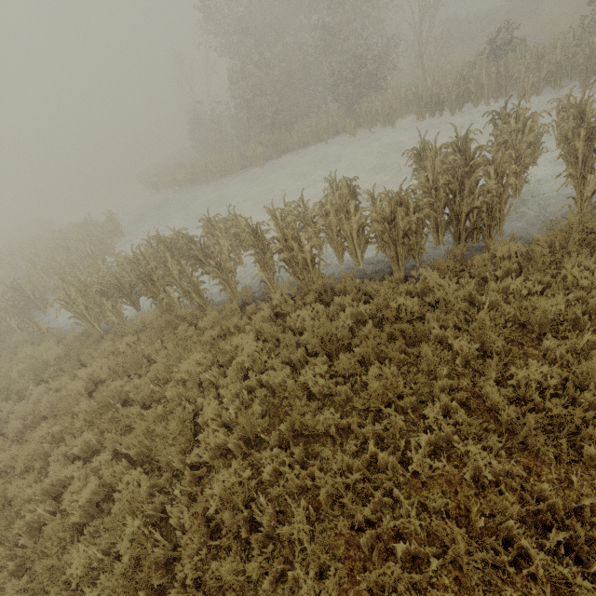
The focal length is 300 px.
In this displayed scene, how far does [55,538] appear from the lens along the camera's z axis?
446 cm

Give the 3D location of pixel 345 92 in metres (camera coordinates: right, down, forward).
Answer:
(3.45, -15.08, 21.89)

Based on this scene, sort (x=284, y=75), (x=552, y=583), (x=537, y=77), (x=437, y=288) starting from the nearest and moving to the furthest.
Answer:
(x=552, y=583) → (x=437, y=288) → (x=537, y=77) → (x=284, y=75)

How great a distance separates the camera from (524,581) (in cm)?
280

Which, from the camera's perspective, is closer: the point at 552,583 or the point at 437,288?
the point at 552,583

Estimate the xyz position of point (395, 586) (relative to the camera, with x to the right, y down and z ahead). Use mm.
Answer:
(962, 2851, 2947)

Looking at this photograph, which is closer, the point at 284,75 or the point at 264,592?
the point at 264,592

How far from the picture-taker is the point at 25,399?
8000mm

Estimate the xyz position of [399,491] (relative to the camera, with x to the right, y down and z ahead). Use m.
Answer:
(1.27, 2.40, 3.70)

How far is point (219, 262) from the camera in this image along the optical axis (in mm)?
7895

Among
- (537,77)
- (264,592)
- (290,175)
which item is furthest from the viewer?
(290,175)

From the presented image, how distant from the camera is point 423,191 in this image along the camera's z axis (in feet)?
22.0

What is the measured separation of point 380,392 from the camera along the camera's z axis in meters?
4.34

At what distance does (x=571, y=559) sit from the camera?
2.81 m

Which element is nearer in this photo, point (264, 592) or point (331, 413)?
point (264, 592)

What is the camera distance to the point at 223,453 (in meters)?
4.92

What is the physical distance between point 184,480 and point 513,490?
4353 mm

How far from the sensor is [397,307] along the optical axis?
5707 millimetres

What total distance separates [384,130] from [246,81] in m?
11.5

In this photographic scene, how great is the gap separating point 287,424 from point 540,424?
10.8 feet

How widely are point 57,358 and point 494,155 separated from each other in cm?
1256

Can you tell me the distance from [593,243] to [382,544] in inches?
245

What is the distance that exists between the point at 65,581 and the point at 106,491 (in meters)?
1.15
